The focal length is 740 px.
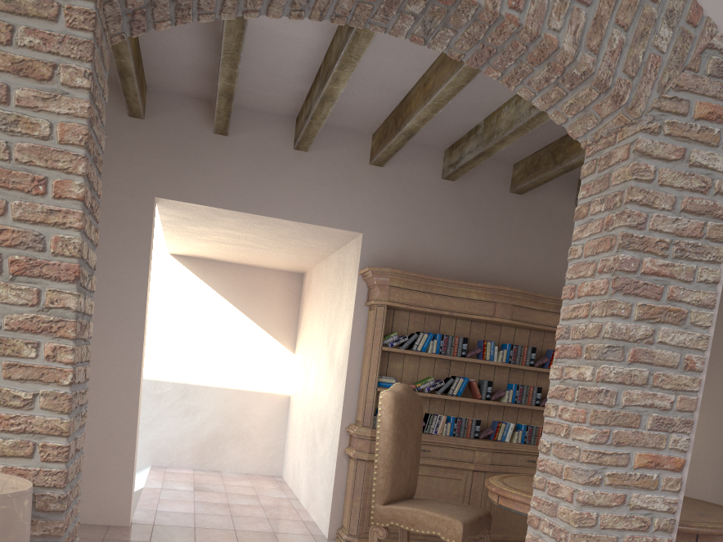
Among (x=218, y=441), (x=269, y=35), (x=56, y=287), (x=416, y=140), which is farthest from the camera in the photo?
(x=218, y=441)

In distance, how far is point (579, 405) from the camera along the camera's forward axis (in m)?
2.77

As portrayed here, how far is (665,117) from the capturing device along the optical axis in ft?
9.22

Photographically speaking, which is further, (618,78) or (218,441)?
(218,441)

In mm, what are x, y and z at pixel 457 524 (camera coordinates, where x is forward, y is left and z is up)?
(3807, -519, -1331)

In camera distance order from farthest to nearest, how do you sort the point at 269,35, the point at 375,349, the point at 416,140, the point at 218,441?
the point at 218,441 > the point at 416,140 > the point at 375,349 > the point at 269,35

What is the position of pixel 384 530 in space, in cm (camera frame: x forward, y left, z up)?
(402, -13, -144)

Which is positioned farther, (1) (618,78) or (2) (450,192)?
(2) (450,192)

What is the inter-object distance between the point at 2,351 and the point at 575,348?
2.00 meters

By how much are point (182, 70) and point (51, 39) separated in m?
2.62

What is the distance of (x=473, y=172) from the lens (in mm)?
5771

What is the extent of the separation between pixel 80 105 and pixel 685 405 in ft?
7.41

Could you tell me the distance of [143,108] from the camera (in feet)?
17.0

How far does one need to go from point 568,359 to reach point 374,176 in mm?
2935

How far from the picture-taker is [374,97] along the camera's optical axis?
4.92m

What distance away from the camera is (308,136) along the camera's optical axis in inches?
203

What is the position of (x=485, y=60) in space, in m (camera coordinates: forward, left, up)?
(2.99, -0.45, 0.73)

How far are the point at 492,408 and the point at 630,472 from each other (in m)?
2.94

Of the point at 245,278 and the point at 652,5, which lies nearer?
the point at 652,5

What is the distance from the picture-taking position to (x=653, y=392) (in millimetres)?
2702

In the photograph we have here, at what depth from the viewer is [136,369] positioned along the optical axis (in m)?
5.10

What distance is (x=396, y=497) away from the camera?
4164 mm

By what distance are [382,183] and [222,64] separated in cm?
170
